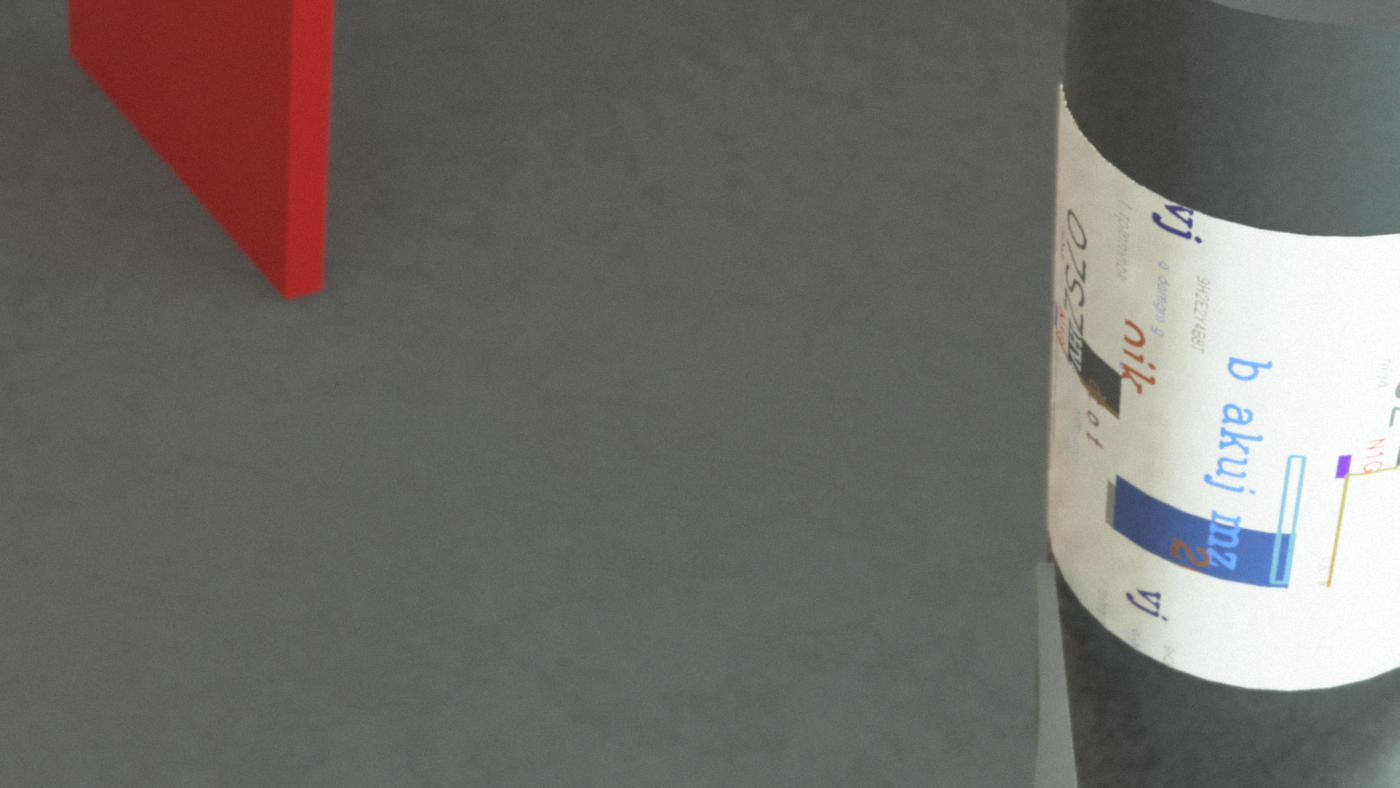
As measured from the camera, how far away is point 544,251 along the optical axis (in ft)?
6.830

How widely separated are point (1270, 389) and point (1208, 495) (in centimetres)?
3.0

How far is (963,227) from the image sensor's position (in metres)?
2.226

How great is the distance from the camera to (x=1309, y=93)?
1.037 ft

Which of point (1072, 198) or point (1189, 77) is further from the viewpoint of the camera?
point (1072, 198)

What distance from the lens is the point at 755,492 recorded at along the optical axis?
1.838m

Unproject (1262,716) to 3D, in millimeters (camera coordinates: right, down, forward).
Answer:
(111, 64, 420)

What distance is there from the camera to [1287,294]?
0.344m

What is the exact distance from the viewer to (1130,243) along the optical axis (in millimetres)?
357

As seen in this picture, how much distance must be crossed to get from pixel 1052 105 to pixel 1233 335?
2158 millimetres

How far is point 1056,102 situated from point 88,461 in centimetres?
123.2

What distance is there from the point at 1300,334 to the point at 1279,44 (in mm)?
57

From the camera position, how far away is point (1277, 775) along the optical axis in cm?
43.3

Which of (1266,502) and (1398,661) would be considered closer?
(1266,502)

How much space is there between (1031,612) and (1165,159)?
1.457m

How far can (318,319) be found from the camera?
6.378ft

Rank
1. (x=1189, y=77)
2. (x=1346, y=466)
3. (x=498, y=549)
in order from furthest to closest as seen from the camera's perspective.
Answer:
(x=498, y=549), (x=1346, y=466), (x=1189, y=77)

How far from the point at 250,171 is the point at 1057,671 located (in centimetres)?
162.3

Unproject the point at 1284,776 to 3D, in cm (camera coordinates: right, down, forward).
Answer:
(11.9, 7.8, 43.3)

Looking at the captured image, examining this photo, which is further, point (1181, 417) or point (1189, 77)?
point (1181, 417)

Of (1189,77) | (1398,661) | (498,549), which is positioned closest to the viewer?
(1189,77)

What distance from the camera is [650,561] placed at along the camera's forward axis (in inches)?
68.86

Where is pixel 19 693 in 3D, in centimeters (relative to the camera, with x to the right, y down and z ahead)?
(-49.4, 21.7, 154.2)
